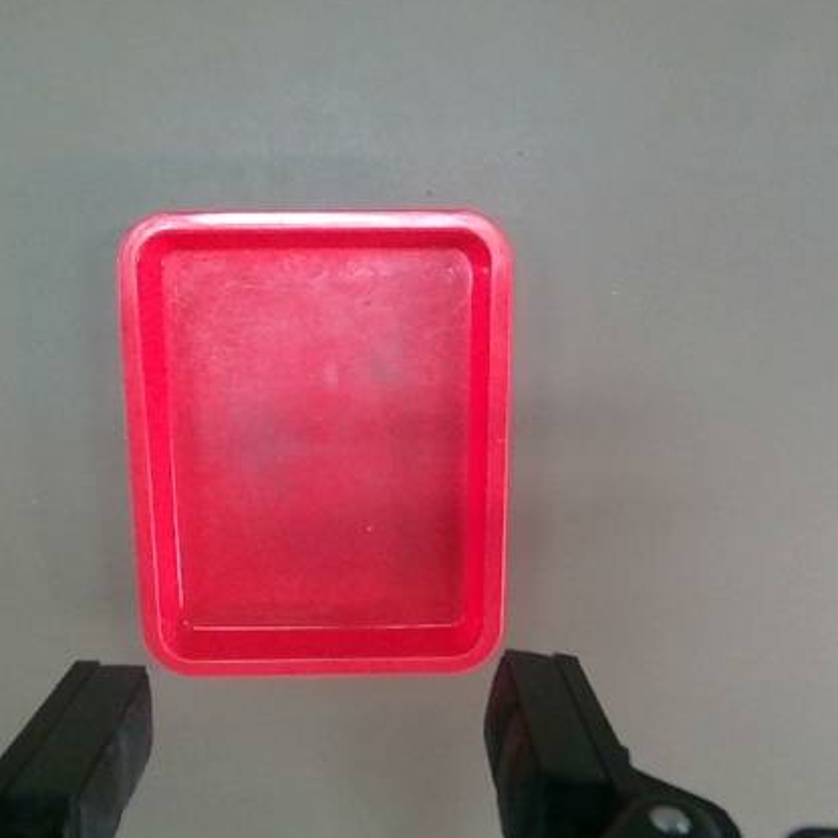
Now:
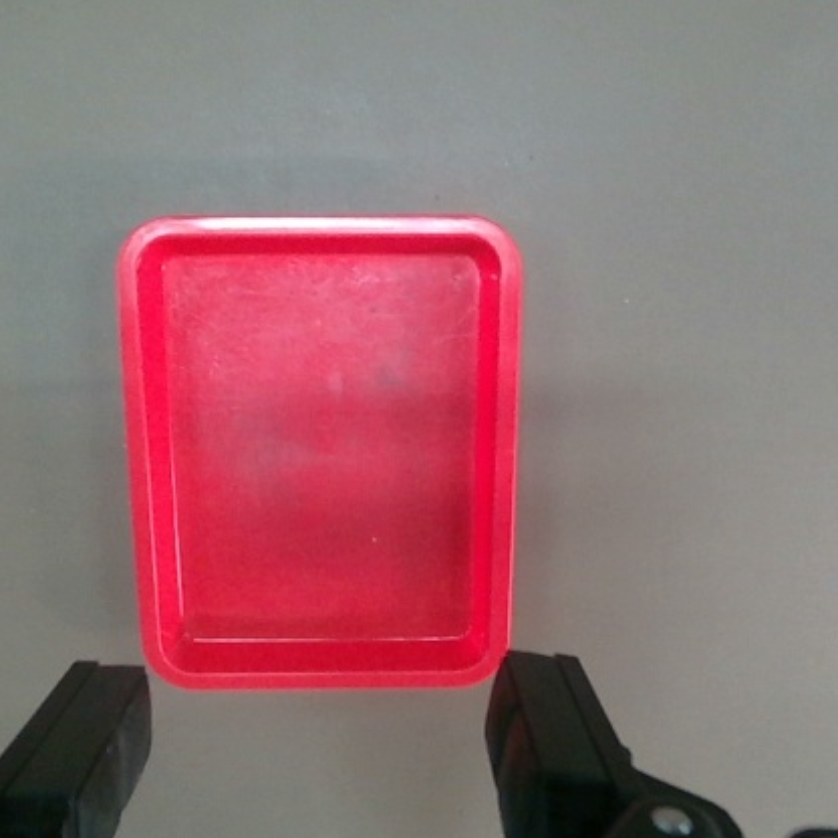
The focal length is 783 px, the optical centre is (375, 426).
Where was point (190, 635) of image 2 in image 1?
[190, 623]
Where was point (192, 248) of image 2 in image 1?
[190, 243]
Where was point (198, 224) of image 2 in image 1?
[196, 219]
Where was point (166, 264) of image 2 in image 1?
[165, 259]
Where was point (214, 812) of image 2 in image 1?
[214, 800]
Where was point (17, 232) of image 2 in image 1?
[19, 229]
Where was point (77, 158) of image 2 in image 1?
[78, 156]
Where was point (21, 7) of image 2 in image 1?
[23, 9]
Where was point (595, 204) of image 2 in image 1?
[584, 198]
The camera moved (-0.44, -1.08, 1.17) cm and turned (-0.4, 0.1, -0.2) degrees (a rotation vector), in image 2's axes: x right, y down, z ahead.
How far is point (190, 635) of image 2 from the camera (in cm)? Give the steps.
In image 1: (190, 623)
Lens distortion: small
Corrected for the turn = (190, 623) rotated by (0.4, -0.1, 0.2) degrees = (188, 617)
Disparity in y = 617 − 635 = -18 px
Pixels from centre = 617 − 426 = 191 px
Depth = (focal length × move down − pixels from centre × move ahead) / disparity = (783 × (-1.08) − 191 × 1.17) / (-18) = (-845.64 − 223.47) / (-18) = -1069.11 / (-18) = 59.4 cm
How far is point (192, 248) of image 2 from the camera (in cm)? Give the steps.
In image 1: (190, 243)
Lens distortion: small
Corrected for the turn = (190, 243) rotated by (0.4, -0.1, 0.2) degrees = (189, 236)
Disparity in y = 236 − 248 = -12 px
Pixels from centre = 236 − 426 = -190 px
Depth = (focal length × move down − pixels from centre × move ahead) / disparity = (783 × (-1.08) − (-190) × 1.17) / (-12) = (-845.64 − (-222.3)) / (-12) = -623.34 / (-12) = 51.9 cm
